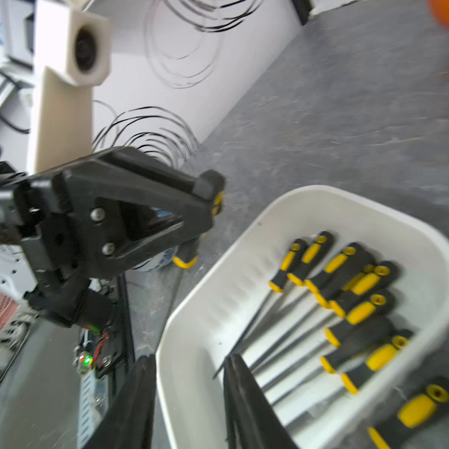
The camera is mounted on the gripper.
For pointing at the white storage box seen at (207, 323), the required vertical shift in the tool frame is down.
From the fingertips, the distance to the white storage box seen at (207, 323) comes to 21.2 centimeters.
